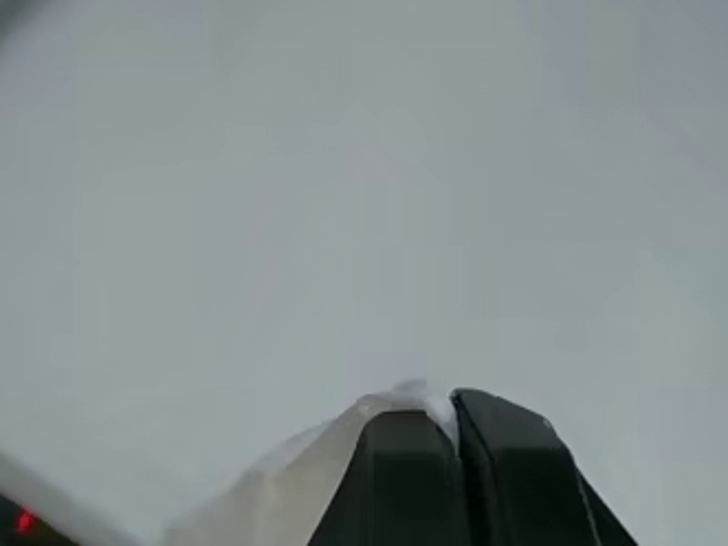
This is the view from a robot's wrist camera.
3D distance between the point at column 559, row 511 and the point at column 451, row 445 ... 1.5 cm
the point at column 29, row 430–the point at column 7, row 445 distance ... 2.3 cm
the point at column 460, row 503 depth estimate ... 7.5 cm
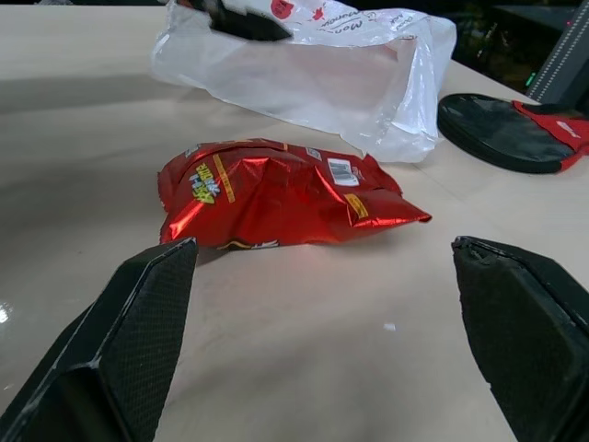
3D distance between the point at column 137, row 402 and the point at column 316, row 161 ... 23.5 cm
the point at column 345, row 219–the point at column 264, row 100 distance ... 21.8 cm
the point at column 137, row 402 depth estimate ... 6.5 cm
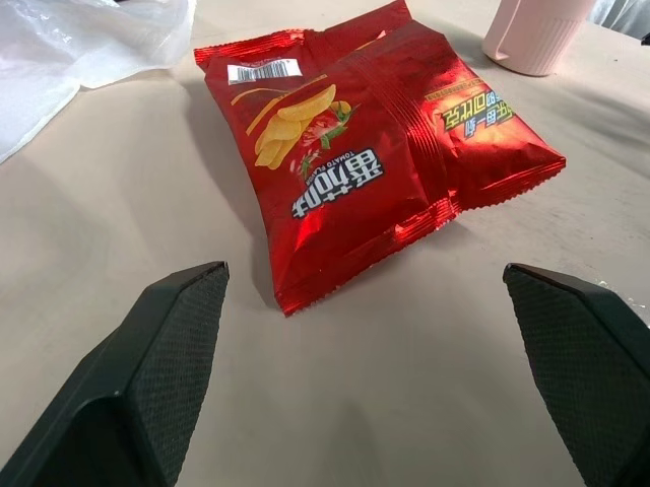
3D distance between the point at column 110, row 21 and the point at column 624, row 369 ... 32.8 cm
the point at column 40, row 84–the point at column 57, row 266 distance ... 13.7 cm
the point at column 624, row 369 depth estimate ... 6.2 cm
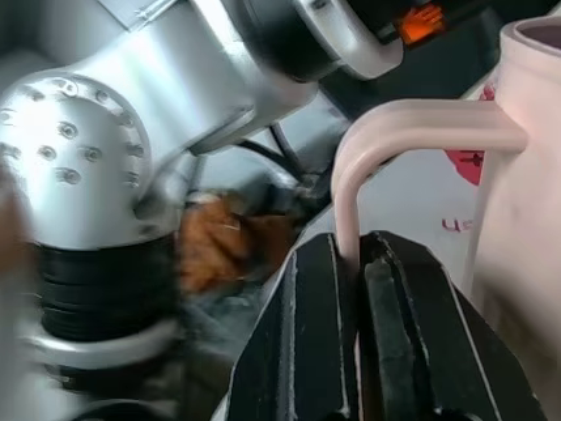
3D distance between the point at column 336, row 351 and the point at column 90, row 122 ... 14.8 cm
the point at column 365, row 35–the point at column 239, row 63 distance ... 4.4 cm
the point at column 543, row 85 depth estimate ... 7.7 cm
